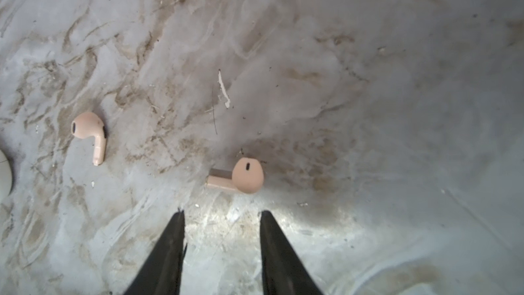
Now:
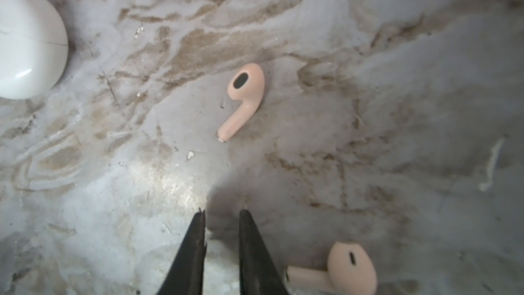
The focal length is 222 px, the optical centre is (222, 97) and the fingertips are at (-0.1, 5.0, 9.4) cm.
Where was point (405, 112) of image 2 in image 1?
[171, 88]
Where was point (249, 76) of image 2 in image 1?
[76, 122]
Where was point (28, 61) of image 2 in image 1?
out of view
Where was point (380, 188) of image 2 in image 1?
[184, 139]
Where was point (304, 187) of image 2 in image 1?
[152, 164]
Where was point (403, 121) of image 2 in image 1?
[173, 94]
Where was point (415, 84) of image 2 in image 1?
[167, 70]
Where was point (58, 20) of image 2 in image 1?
out of view
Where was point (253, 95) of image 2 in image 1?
[91, 129]
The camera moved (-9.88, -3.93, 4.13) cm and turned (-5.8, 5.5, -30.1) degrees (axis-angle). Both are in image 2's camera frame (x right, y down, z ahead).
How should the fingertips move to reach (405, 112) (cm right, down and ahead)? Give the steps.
Same point in image 1: (171, 88)
Lens distortion: small
Corrected for the turn = (171, 88) rotated by (5.8, -5.5, 30.1) degrees = (166, 35)
Shift in x = 166 - 405 = -239 px
Pixels from centre = 166 - 222 = -56 px
Depth = (focal length * move right - pixels from centre * move ahead) / shift = (222 * (-9.88) - (-56) * 4.13) / (-239) = (-2193.36 - (-231.28)) / (-239) = -1962.08 / (-239) = 8.2 cm
Right of the camera = (x - centre x) * depth / focal length = (405 - 222) * 8.2 / 222 = 6.8 cm
Down from the camera = (y - centre y) * depth / focal length = (112 - 97) * 8.2 / 222 = 0.6 cm
From the fingertips = (right, down, depth) - fingertips = (6.8, 0.6, 8.2) - (-0.1, 5.0, 9.4) = (6.9, -4.4, -1.2) cm
Between the fingers? no
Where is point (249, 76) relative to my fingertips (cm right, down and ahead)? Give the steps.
Same point in image 1: (76, 122)
Lens distortion: small
Corrected for the turn = (76, 122) rotated by (5.8, -5.5, 30.1) degrees = (56, 13)
Shift in x = 56 - 249 = -193 px
Pixels from centre = 56 - 222 = -166 px
Depth = (focal length * move right - pixels from centre * move ahead) / shift = (222 * (-9.88) - (-166) * 4.13) / (-193) = (-2193.36 - (-685.58)) / (-193) = -1507.78 / (-193) = 7.8 cm
Right of the camera = (x - centre x) * depth / focal length = (249 - 222) * 7.8 / 222 = 0.9 cm
Down from the camera = (y - centre y) * depth / focal length = (76 - 97) * 7.8 / 222 = -0.7 cm
From the fingertips = (right, down, depth) - fingertips = (0.9, -0.7, 7.8) - (-0.1, 5.0, 9.4) = (1.0, -5.7, -1.6) cm
Between the fingers? no
